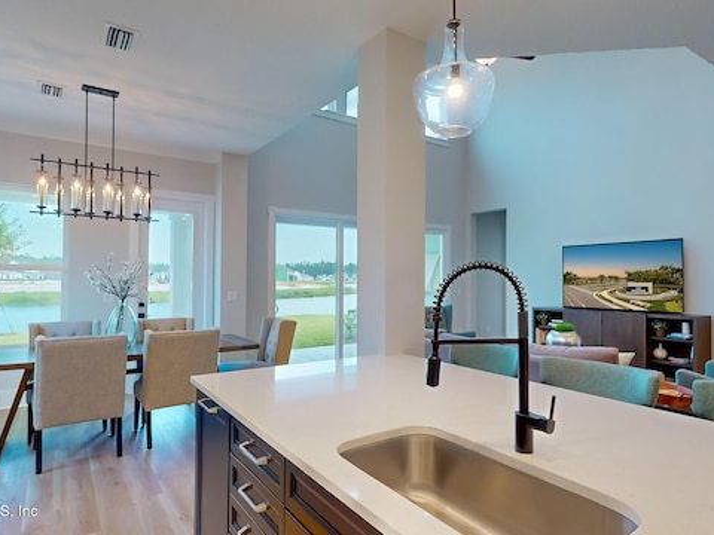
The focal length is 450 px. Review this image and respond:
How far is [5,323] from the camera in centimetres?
452

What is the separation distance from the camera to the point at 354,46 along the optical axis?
9.12ft

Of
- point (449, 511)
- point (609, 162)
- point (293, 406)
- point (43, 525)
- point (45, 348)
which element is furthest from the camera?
point (609, 162)

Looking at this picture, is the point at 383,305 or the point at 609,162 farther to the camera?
the point at 609,162

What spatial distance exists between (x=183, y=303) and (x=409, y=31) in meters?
4.09

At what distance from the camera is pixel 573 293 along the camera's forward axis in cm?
597

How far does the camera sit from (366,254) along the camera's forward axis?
276cm

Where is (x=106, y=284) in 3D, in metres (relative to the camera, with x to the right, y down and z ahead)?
(-2.32, 0.16, 4.30)

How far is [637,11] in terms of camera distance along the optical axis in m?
2.29

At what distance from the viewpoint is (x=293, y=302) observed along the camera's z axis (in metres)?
6.05

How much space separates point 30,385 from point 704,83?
7109 millimetres

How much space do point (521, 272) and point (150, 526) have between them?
578 cm

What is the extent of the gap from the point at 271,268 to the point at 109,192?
8.11 feet

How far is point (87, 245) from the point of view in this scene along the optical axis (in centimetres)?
486

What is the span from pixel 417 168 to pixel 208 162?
3.61 m

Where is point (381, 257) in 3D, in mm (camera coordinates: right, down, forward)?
(144, -56, 2613)

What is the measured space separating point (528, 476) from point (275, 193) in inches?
205

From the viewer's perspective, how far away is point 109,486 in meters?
2.82

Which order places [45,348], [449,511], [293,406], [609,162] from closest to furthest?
1. [449,511]
2. [293,406]
3. [45,348]
4. [609,162]

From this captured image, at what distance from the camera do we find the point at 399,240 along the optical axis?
8.66 ft

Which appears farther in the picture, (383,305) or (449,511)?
(383,305)

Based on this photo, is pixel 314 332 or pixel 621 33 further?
pixel 314 332

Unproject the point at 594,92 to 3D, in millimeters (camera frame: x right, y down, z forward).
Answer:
(3206, -2360, 5985)
